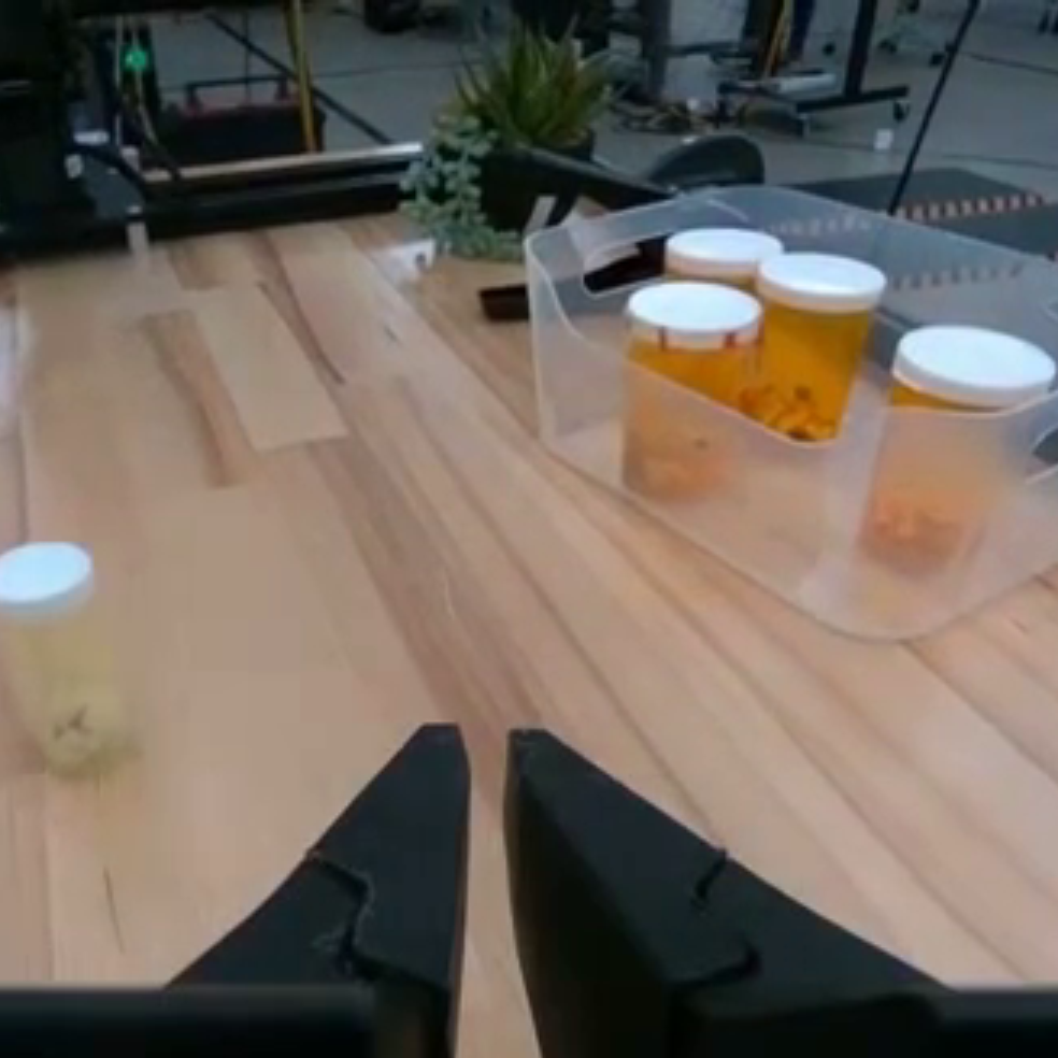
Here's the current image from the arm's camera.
Jaw opening for the small pale bottle near (x=40, y=575)? Give it in mm. Number only.
Answer: 25
Guess how far the small pale bottle near (x=40, y=575) is from the lens. Give it in mm. Number only.
Answer: 265
Where along the depth axis is the white cap near (x=978, y=369), counting from the camera? Give it in mm. Number only.
Answer: 323
